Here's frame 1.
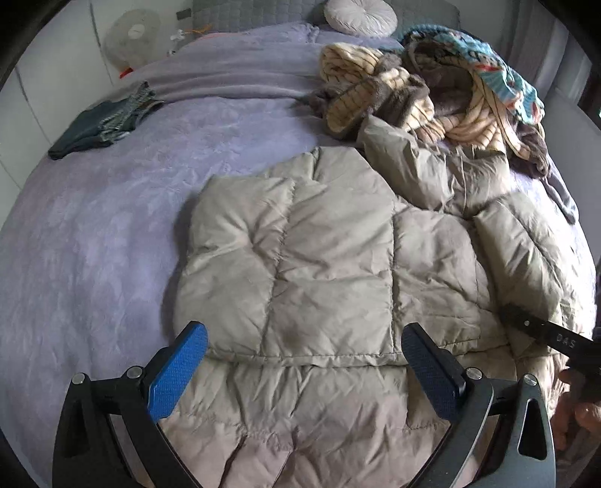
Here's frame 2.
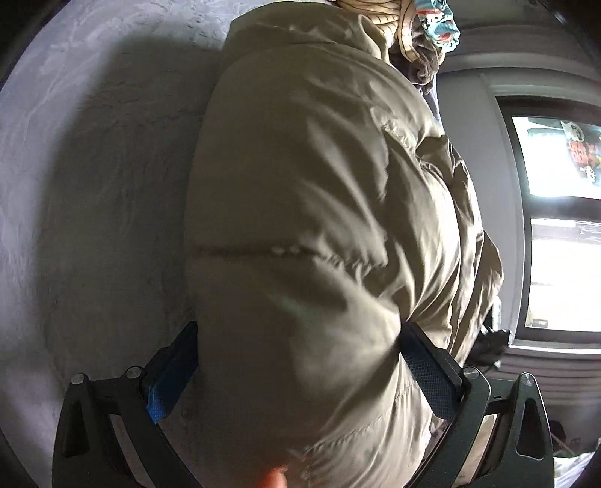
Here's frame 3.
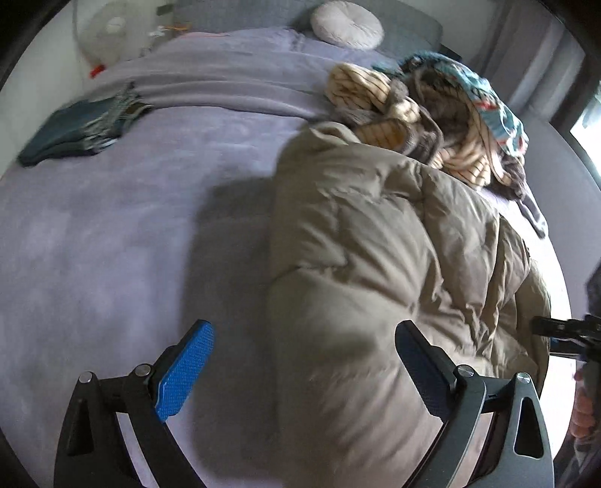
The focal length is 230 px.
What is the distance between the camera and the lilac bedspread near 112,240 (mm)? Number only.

206

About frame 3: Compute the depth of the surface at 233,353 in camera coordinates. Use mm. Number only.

190

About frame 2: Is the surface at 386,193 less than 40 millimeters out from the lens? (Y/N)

N.

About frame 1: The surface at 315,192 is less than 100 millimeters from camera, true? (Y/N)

N.

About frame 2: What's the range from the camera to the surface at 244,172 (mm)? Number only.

78

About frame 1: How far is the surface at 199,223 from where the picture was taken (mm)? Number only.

199

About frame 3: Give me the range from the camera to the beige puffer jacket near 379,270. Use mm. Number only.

132

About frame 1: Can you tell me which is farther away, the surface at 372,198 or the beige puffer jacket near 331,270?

surface at 372,198

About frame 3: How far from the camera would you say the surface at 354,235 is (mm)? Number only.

139

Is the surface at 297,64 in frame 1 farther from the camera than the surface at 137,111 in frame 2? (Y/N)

Y.

